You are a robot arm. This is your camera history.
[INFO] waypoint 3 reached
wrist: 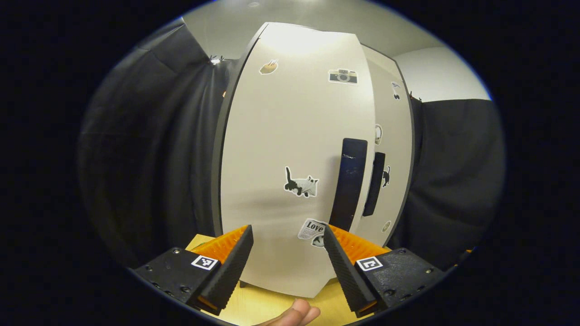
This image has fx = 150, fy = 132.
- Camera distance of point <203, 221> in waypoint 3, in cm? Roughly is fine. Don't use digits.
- Seventy-seven centimetres
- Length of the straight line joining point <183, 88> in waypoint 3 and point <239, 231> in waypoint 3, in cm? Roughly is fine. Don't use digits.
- Eighty-eight centimetres
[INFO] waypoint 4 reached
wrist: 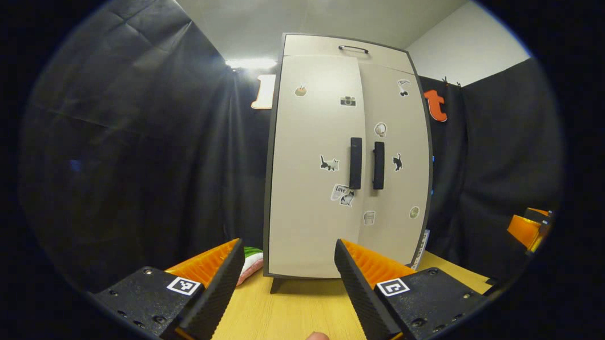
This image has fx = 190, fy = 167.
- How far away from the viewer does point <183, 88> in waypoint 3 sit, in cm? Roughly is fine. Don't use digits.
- Fifty-three centimetres
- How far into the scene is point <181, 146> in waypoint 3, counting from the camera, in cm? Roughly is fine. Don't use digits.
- Sixty-five centimetres
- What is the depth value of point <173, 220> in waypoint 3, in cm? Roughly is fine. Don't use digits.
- Fifty-six centimetres
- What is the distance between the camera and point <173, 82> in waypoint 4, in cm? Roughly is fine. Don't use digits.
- Fifty-three centimetres
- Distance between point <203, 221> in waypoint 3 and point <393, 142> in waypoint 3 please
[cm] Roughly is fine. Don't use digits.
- One hundred nine centimetres
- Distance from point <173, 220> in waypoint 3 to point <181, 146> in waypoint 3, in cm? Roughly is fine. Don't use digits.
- Forty-eight centimetres
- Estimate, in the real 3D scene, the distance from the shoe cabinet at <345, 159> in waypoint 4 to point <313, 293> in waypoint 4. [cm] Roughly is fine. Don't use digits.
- Fifty-three centimetres
